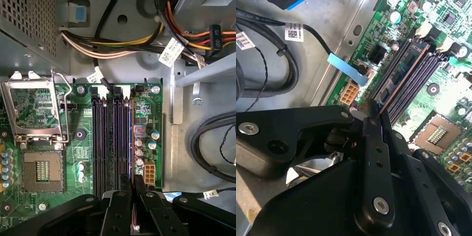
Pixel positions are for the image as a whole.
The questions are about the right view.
(1) For this image, determine the depth of the ram at <404, 71>.
(A) 159 mm
(B) 84 mm
Solution: (A) 159 mm
(2) Determine whether pixel <330, 74> is positioned at a distance of less than 85 mm from the camera.
(A) No
(B) Yes
Solution: (A) No
(3) Determine whether pixel <371, 152> is positioned farther from the camera than pixel <400, 31>.
(A) Yes
(B) No
Solution: (B) No
(4) What's the distance to pixel <256, 54> from the camera position?
(A) 84 mm
(B) 379 mm
(C) 179 mm
Solution: (C) 179 mm
(5) What distance separates the ram at <404, 71> from pixel <256, 54>?
(A) 132 mm
(B) 35 mm
(C) 85 mm
(D) 54 mm
Solution: (A) 132 mm
(6) Which sits further from the lens, pixel <409, 143> or pixel <326, 109>?
(A) pixel <326, 109>
(B) pixel <409, 143>
Solution: (B) pixel <409, 143>
(7) What depth would a depth sensor at the camera report for pixel <352, 31>?
(A) 315 mm
(B) 86 mm
(C) 45 mm
(D) 165 mm
Solution: (D) 165 mm
